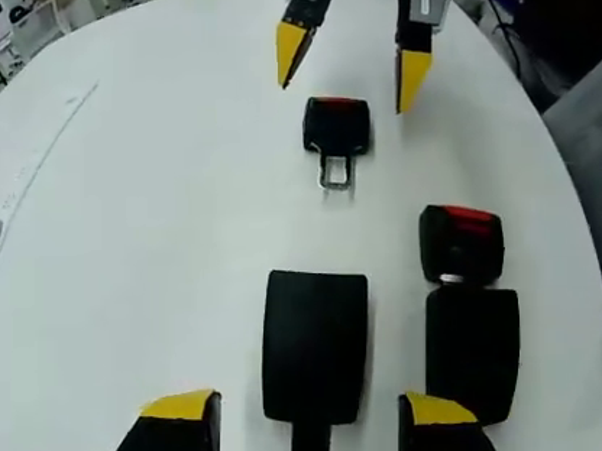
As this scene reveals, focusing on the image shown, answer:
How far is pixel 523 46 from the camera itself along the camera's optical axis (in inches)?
23.71

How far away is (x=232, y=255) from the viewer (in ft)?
0.613

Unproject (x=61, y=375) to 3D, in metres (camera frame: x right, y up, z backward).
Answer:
(-0.168, -0.100, -0.146)

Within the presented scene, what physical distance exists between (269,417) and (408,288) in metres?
0.106

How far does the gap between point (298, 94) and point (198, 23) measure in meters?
0.282

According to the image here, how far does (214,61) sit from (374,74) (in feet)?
0.587

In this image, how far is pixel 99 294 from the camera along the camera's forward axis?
17.6 centimetres

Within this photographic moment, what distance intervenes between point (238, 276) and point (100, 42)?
0.580m

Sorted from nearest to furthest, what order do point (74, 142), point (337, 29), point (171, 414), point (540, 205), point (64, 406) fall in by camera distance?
point (171, 414)
point (64, 406)
point (540, 205)
point (74, 142)
point (337, 29)

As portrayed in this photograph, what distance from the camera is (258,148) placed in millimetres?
232

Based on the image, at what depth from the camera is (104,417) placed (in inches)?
5.29

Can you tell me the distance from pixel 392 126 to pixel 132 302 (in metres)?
0.237

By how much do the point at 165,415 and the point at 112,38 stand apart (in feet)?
2.070

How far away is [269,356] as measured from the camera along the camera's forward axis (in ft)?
0.427

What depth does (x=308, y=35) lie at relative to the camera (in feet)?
0.614

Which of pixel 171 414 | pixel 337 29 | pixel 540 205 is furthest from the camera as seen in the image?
pixel 337 29

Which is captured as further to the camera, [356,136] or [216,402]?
[356,136]

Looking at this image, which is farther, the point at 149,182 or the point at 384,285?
the point at 149,182

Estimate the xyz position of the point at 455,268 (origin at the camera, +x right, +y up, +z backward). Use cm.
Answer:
(8.7, -2.3, -15.6)

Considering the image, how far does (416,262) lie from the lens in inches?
7.08

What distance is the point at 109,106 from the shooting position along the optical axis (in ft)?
0.943

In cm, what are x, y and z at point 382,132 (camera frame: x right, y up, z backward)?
(6.6, 7.7, -23.6)
